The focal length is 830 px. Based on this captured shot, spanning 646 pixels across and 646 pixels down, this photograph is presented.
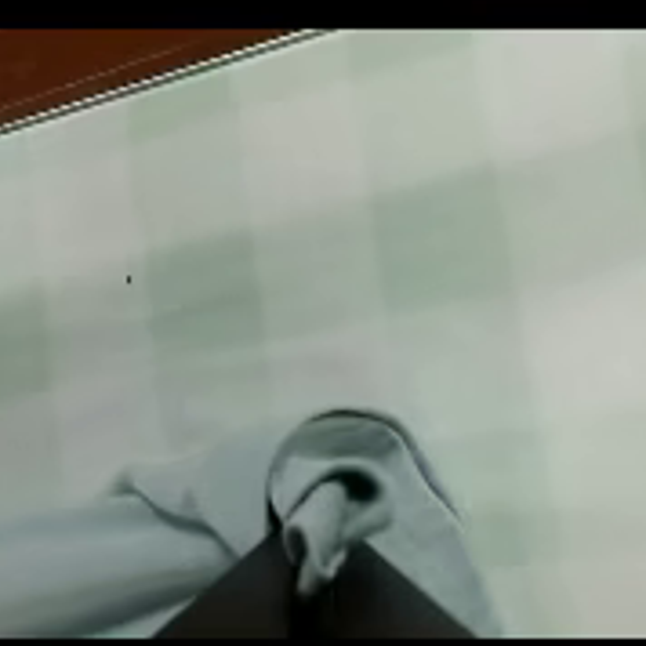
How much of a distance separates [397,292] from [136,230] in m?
0.09

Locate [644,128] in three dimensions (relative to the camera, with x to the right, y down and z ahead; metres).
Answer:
(0.091, -0.055, 0.243)

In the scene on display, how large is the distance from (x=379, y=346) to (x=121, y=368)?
0.289ft

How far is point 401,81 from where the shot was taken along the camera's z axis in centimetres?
26.7

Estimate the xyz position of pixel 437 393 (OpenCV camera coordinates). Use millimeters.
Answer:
(34, 21, 246)

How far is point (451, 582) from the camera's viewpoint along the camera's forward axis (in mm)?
236

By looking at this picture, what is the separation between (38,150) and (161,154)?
1.93 inches

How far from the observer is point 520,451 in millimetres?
238

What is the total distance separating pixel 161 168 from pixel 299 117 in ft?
0.17

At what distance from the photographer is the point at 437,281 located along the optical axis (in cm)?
25.4

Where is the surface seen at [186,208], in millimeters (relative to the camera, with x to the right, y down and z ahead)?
(-46, -38, 281)

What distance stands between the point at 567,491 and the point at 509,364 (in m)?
0.04

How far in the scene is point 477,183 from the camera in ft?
0.84

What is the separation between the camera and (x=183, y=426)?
269 millimetres

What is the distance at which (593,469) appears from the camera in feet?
0.77

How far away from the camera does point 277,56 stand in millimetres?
280

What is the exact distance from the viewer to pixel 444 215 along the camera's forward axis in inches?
10.09

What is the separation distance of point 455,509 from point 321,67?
14.7 centimetres
